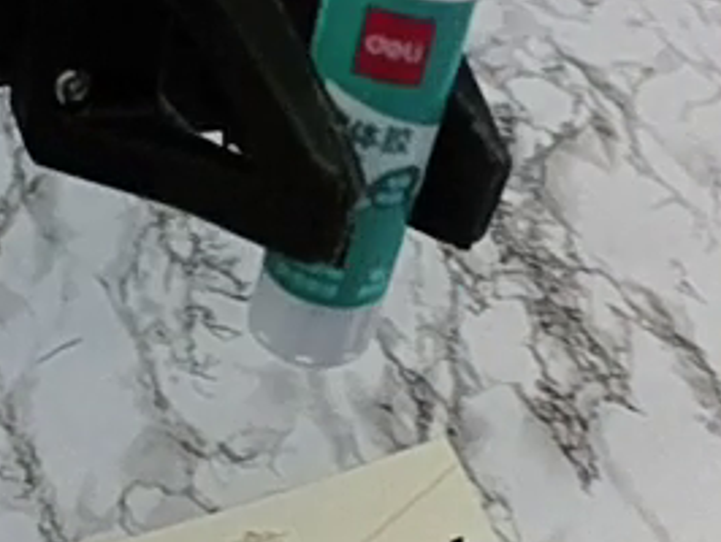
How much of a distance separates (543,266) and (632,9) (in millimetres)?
289

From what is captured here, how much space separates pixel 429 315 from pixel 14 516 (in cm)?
24.8

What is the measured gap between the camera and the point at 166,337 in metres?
0.510

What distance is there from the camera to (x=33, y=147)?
0.519 feet

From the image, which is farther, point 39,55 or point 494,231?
point 494,231

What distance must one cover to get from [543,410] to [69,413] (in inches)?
9.87

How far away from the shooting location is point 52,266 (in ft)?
1.760

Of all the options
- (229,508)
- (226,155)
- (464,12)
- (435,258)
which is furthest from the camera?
(435,258)

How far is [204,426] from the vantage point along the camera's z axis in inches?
18.82

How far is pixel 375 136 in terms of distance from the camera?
118 mm

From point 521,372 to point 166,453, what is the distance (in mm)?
193

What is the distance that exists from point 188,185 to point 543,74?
56.9 centimetres

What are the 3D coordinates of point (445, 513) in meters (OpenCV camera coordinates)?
(0.044, 0.119, 0.452)

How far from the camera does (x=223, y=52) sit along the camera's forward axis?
0.389ft

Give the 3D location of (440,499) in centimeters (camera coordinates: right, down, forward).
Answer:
(4.1, 11.3, 45.6)

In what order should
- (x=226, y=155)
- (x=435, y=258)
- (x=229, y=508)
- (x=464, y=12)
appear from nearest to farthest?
(x=464, y=12) < (x=226, y=155) < (x=229, y=508) < (x=435, y=258)

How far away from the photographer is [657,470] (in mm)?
470

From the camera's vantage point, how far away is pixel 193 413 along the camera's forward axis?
482mm

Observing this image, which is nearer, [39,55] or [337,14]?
[337,14]

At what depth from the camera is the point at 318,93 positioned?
0.115 meters

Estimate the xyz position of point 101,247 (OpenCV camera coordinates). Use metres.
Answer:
(-0.155, -0.013, 0.547)

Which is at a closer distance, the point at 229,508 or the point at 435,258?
the point at 229,508

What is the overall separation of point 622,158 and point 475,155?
1.696 ft
